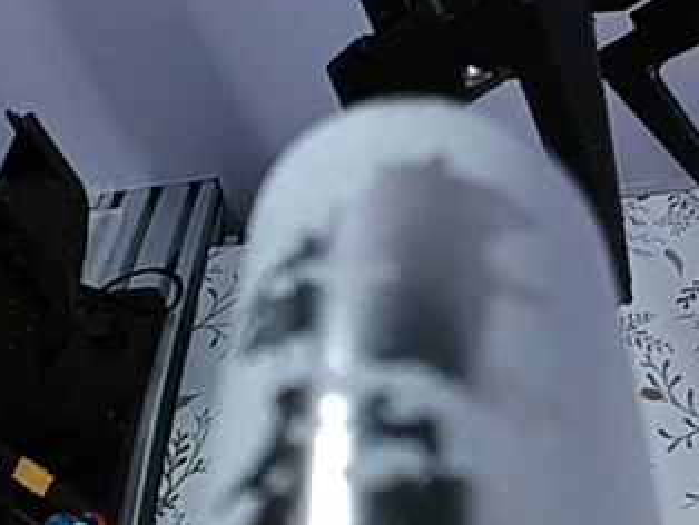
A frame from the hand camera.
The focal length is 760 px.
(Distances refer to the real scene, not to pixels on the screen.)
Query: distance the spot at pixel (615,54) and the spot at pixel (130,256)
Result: 33.2cm
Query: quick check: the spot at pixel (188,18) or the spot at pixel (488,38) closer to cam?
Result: The spot at pixel (488,38)
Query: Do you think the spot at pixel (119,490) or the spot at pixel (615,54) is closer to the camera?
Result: The spot at pixel (615,54)
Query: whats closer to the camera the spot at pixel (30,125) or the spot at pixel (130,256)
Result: The spot at pixel (30,125)
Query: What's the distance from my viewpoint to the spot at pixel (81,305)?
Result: 42.6cm
